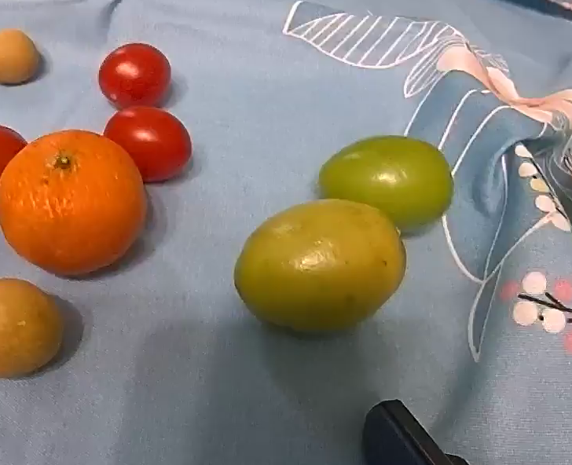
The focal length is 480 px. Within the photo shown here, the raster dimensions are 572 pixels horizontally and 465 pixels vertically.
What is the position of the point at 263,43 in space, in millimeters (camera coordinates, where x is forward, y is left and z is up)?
(221, 7, 90)

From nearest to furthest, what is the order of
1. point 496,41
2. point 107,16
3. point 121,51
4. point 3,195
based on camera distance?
point 3,195 < point 121,51 < point 107,16 < point 496,41

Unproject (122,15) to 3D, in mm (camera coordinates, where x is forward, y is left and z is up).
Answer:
(208, 73, 107)

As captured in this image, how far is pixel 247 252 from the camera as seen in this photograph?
0.123m

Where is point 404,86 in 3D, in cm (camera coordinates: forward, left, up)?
(22.8, -6.1, 7.1)

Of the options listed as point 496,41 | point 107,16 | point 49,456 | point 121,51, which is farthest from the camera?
point 496,41

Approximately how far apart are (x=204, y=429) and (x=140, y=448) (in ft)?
0.053

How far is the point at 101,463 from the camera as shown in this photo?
9.6cm

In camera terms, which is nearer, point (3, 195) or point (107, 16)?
point (3, 195)

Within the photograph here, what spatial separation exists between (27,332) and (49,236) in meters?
0.028

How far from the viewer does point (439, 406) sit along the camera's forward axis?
0.122 meters

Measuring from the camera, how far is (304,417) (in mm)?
116

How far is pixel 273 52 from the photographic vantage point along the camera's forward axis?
0.221 m

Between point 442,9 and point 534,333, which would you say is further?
point 442,9

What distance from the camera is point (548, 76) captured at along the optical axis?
0.316m

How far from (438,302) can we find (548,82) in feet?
0.808

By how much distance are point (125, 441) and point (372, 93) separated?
185 mm

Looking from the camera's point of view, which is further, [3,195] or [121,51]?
[121,51]

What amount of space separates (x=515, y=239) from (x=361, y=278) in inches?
2.57

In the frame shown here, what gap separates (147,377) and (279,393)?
1.33 inches

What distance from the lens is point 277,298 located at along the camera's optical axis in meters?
0.116

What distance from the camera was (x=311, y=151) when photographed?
7.53 inches

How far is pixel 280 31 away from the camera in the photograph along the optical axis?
0.728 ft
